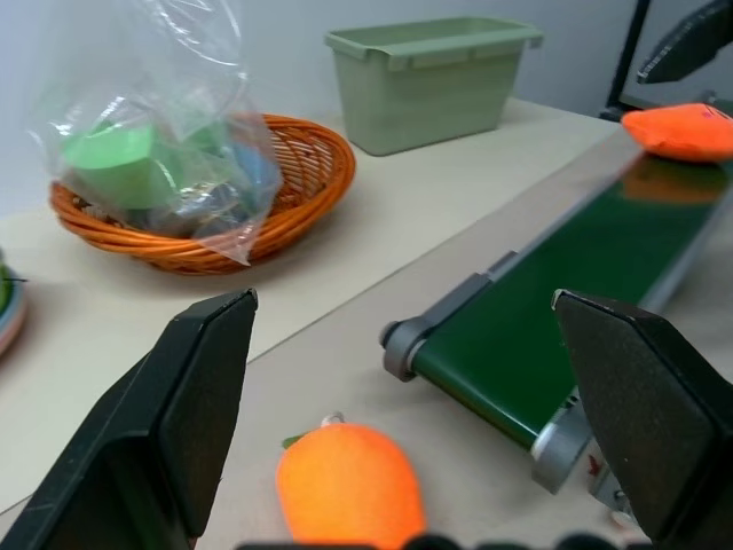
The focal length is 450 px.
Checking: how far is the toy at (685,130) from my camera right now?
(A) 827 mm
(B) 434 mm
(B) 434 mm
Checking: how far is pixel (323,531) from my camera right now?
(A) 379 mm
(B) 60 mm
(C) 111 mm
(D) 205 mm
(D) 205 mm
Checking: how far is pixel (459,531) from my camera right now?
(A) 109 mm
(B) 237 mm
(B) 237 mm
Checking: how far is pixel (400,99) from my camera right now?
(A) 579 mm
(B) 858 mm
(A) 579 mm
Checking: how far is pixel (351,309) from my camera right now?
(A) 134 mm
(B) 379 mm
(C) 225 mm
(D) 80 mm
(B) 379 mm
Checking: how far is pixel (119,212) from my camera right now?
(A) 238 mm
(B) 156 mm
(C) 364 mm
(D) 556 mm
(C) 364 mm
